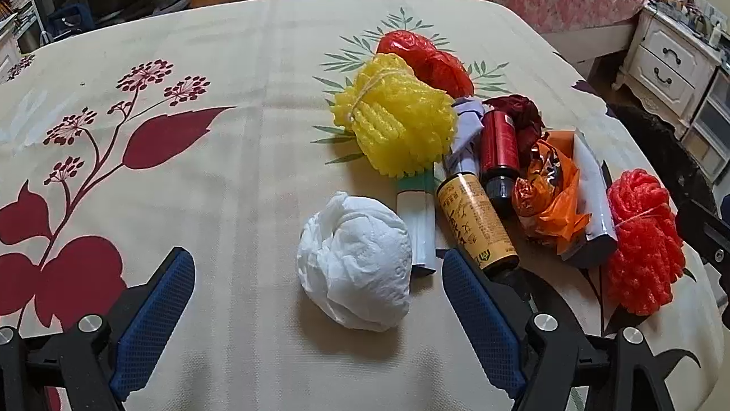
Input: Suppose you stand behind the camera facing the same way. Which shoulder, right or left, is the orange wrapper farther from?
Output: left
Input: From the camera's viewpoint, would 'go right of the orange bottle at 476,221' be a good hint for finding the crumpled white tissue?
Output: no
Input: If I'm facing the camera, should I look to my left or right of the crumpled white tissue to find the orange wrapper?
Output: left
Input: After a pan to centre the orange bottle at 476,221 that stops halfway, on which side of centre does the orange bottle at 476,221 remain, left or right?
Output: right
